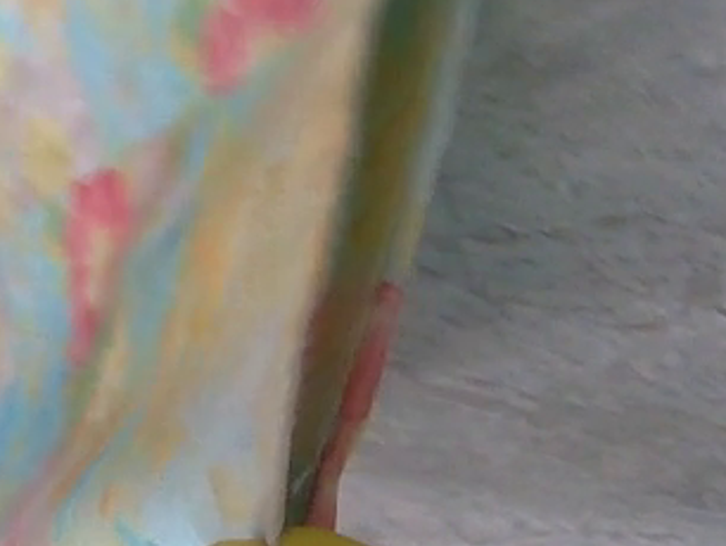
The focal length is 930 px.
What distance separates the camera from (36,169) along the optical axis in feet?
0.803

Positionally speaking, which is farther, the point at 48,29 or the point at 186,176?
the point at 48,29

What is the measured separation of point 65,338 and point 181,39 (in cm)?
10.0

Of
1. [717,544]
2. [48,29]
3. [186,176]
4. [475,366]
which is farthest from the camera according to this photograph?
[48,29]

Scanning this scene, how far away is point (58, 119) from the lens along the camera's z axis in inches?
9.15

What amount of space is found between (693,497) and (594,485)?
16 mm

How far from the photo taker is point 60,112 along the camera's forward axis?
0.232 meters

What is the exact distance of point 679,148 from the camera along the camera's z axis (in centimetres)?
13.8

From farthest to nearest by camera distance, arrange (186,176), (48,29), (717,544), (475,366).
1. (48,29)
2. (186,176)
3. (475,366)
4. (717,544)

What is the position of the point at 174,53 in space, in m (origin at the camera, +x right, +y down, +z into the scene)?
(-0.041, -0.048, 0.197)

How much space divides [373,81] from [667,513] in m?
0.080

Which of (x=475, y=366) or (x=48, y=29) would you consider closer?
(x=475, y=366)

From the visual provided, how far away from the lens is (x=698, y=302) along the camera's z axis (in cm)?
13.9

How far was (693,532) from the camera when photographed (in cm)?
14.4

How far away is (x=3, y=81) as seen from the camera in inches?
9.67

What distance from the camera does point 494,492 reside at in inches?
6.58

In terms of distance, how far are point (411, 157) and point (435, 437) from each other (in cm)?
5.5

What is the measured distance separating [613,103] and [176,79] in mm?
97

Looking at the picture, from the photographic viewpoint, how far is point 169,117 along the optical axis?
20.3 cm

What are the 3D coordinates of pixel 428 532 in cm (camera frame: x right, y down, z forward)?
(1.2, 4.9, 17.8)

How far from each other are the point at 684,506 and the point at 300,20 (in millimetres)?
102

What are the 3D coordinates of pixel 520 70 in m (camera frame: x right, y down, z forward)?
(0.025, -0.033, 0.153)

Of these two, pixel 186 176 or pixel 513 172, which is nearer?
pixel 513 172
